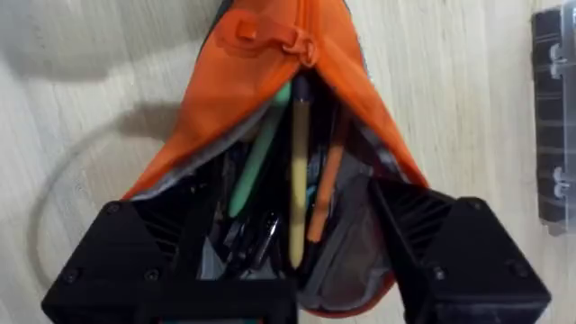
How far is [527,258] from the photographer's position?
1.049ft

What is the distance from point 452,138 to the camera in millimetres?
281

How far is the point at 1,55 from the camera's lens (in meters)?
0.200

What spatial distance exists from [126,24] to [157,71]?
1.34 inches

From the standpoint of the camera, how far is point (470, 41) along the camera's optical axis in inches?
10.72

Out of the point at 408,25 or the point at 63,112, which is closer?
the point at 63,112

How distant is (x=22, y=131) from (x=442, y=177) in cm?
31.2

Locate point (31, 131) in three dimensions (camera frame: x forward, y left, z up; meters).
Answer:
(0.209, 0.166, 0.016)

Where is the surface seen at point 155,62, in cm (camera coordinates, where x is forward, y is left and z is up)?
(22.0, 9.1, 6.3)

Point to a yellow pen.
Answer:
[298, 180]

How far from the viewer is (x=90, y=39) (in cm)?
21.0

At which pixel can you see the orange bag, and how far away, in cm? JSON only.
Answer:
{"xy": [261, 99], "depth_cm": 17.2}

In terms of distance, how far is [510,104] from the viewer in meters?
0.291

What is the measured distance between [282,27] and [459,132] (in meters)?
0.189

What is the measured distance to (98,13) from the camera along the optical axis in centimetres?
20.9

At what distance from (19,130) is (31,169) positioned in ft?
0.083

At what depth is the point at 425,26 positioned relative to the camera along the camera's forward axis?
10.27 inches

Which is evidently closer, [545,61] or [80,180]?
[80,180]
